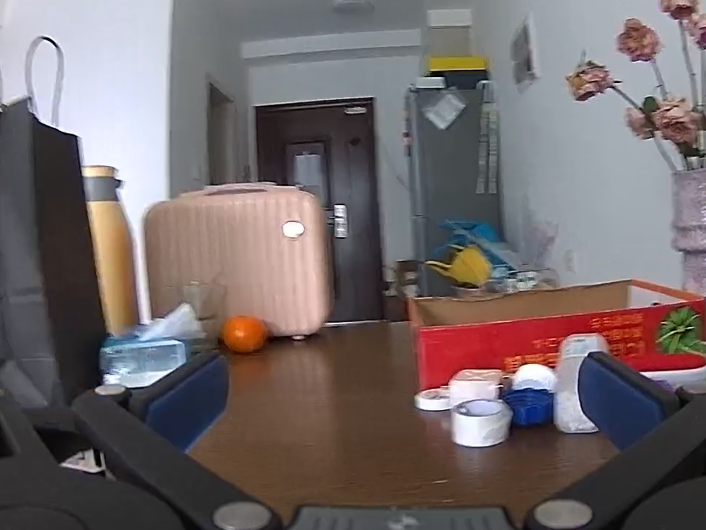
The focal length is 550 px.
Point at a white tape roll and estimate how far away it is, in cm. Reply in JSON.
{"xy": [475, 422], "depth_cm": 39.6}
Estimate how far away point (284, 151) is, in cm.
515.8
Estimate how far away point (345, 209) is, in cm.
516.6
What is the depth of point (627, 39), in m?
0.810
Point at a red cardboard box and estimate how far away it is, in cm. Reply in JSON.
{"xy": [500, 332], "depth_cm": 53.4}
